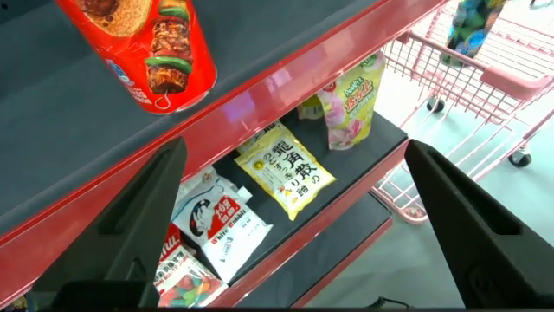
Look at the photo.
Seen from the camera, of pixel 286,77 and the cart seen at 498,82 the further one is the cart seen at 498,82.
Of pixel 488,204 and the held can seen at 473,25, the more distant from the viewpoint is the held can seen at 473,25.
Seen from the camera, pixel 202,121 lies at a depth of 212 mm.
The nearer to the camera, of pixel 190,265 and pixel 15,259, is pixel 15,259.
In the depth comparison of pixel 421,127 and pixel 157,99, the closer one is pixel 157,99.
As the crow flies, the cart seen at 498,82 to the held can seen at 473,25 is 129 mm.
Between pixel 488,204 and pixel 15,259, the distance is 257 mm.
